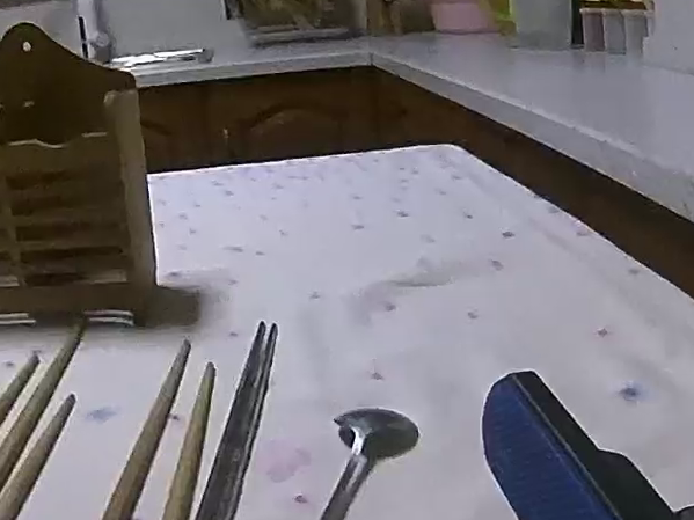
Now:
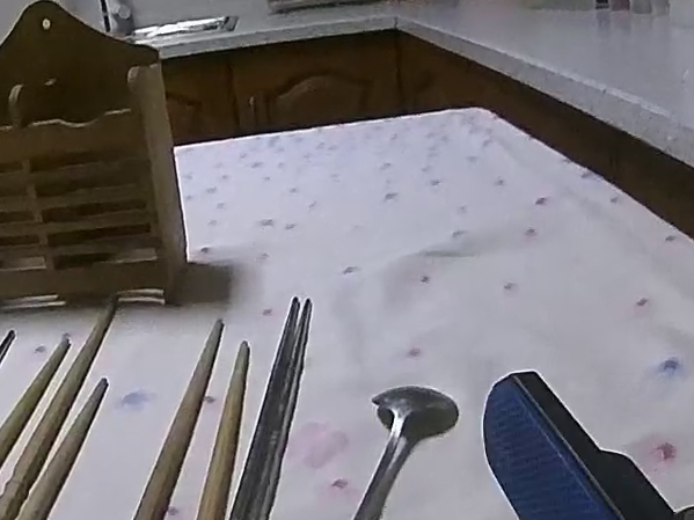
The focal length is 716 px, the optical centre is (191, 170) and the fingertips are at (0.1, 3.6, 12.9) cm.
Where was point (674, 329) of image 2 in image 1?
[636, 356]
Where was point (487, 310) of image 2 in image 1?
[450, 336]
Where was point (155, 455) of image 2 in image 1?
[121, 468]
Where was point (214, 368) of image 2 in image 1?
[180, 387]
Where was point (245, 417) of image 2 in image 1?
[209, 434]
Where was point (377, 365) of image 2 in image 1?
[339, 386]
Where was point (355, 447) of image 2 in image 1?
[316, 463]
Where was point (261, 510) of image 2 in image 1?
out of view
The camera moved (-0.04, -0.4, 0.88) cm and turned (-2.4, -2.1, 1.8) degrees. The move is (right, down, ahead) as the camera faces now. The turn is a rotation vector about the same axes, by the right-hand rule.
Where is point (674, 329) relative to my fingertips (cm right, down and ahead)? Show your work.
Match in image 1: (636, 356)
Lens distortion: too large to triangulate
Estimated depth: about 27.2 cm
Right of the camera: about 22.6 cm
Down from the camera: about 7.4 cm
Offset = (right, down, depth) - fingertips = (22.6, 7.4, 27.2) - (0.1, 3.6, 12.9) = (22.5, 3.8, 14.3) cm
Between the fingers? no
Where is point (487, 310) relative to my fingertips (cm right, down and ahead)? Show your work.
Match in image 1: (450, 336)
Lens distortion: large, but it mostly cancels out here
Without the rotation = (450, 336) rotated by (2.4, 2.1, -1.8) degrees = (482, 298)
Parallax in y = 298 - 310 = -12 px
Pixels from centre = 298 - 170 = 128 px
Depth = (focal length * move down - pixels from centre * move ahead) / parallax = (716 * (-0.4) - 128 * 0.88) / (-12) = (-286.4 - 112.64) / (-12) = -399.04 / (-12) = 33.3 cm
Right of the camera: about 14.8 cm
Down from the camera: about 7.0 cm
Offset = (right, down, depth) - fingertips = (14.8, 7.0, 33.3) - (0.1, 3.6, 12.9) = (14.7, 3.4, 20.4) cm
Between the fingers? no
